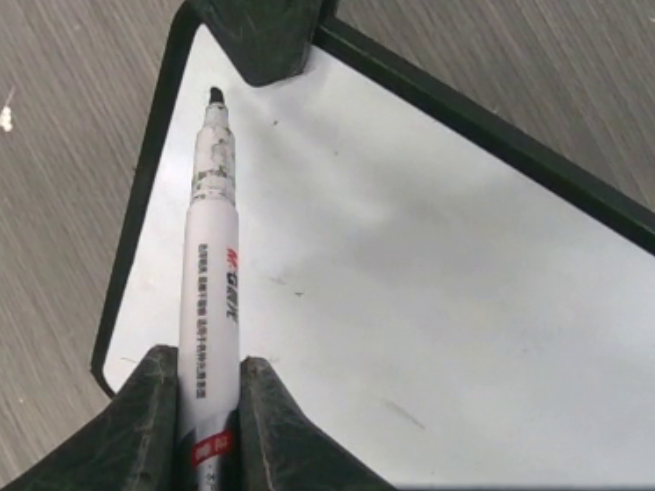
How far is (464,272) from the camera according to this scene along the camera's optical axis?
18.5cm

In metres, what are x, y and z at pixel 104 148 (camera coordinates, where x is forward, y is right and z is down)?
(0.337, -0.101, -0.044)

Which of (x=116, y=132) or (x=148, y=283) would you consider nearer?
(x=148, y=283)

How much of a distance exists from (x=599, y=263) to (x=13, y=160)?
26.6 centimetres

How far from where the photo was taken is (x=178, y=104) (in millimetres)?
183

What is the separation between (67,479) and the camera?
0.265 feet

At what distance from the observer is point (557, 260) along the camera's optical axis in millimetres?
172

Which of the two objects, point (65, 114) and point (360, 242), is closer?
point (360, 242)

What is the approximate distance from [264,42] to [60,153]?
0.708 ft

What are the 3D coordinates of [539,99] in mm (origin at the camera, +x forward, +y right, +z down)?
(338, 88, -61)

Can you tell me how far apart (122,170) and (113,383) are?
10.1 centimetres

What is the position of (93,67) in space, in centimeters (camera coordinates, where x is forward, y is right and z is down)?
(33.8, -10.6, -8.1)

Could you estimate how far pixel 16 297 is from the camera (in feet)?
1.10

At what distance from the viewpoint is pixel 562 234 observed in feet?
0.54

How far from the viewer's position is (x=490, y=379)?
0.21 metres

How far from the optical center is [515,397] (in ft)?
0.69

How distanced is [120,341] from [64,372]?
8.2cm

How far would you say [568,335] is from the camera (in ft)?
0.61

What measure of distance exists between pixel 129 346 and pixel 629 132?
0.23 metres

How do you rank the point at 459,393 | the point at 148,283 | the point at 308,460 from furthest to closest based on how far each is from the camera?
the point at 148,283
the point at 459,393
the point at 308,460

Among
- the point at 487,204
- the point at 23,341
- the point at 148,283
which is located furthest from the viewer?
the point at 23,341

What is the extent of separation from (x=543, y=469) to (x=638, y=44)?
198 millimetres

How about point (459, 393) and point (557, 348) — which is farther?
point (459, 393)
